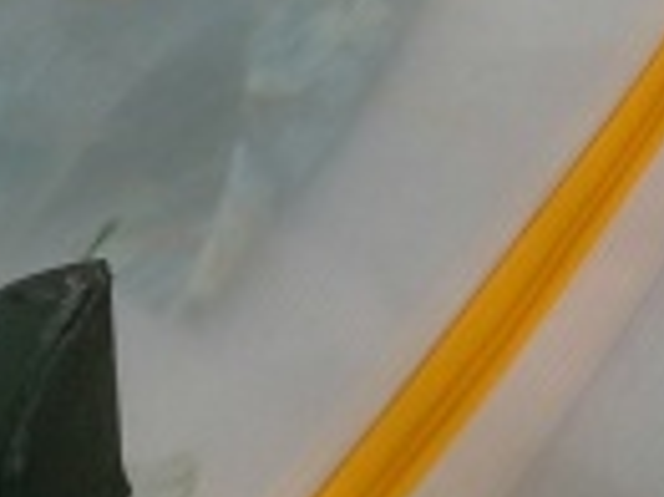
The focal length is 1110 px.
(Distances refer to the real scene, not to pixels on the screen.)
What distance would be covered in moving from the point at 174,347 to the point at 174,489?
2.4cm

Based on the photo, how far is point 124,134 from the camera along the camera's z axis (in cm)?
19.9

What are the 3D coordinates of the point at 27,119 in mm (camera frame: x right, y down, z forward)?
(-56, -24, 208)

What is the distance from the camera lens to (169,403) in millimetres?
161

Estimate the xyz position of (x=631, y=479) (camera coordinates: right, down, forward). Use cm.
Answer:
(3.7, 2.9, 13.6)

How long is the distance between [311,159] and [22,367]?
0.108m

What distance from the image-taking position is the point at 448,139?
0.181 m

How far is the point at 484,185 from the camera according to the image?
173 mm

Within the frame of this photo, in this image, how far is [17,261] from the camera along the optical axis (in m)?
0.186

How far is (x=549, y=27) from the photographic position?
19.2 centimetres

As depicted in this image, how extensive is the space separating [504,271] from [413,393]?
24mm

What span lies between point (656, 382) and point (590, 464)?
0.015 meters

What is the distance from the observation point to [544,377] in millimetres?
149

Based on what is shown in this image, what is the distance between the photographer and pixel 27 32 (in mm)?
225

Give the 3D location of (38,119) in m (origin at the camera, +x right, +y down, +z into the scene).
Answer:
(-0.054, -0.024, 0.207)

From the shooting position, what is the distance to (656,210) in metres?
0.162

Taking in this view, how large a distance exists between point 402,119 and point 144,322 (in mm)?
54
